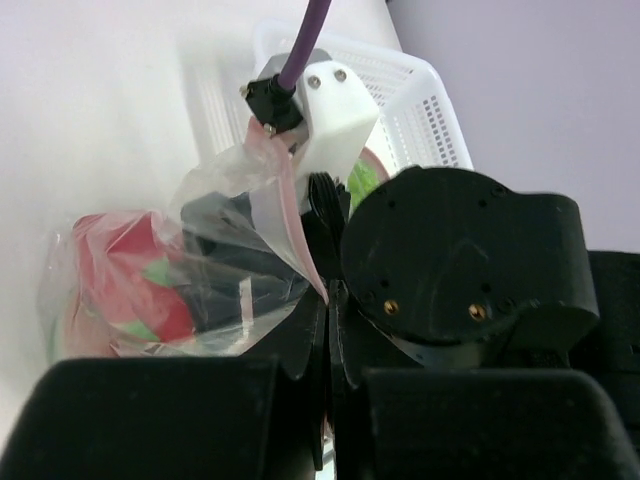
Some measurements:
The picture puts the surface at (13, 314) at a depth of 308 millimetres.
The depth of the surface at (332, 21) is 668 millimetres.
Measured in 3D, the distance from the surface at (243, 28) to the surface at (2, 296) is 435 millimetres.
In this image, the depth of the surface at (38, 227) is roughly 333 millimetres.
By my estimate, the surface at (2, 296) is 306 millimetres from the camera.
